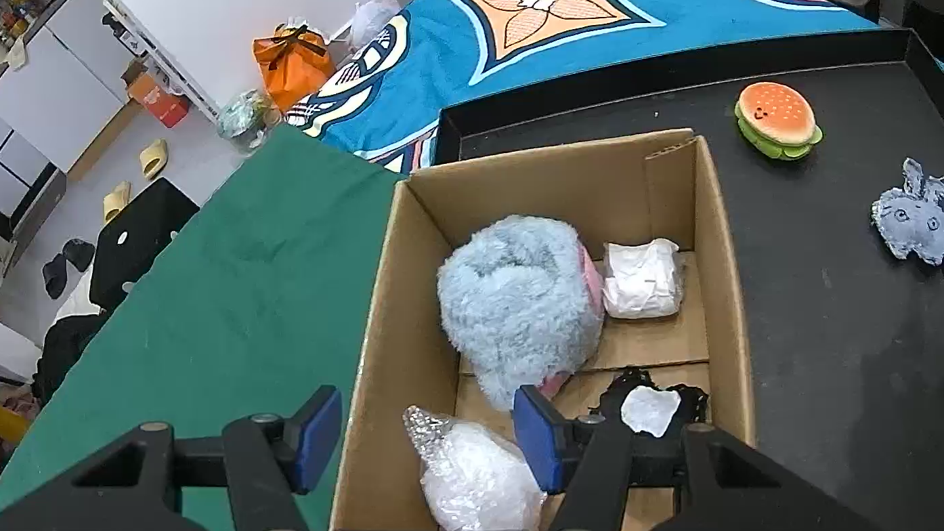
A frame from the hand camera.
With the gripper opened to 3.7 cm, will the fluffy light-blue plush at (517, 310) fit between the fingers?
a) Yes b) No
b)
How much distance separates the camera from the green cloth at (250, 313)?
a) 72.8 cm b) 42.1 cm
b)
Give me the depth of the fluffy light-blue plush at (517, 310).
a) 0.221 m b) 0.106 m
a)
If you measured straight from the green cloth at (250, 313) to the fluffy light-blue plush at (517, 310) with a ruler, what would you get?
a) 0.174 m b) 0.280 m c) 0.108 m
b)
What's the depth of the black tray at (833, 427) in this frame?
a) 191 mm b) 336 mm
a)
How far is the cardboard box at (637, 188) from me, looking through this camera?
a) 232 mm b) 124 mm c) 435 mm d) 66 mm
a)
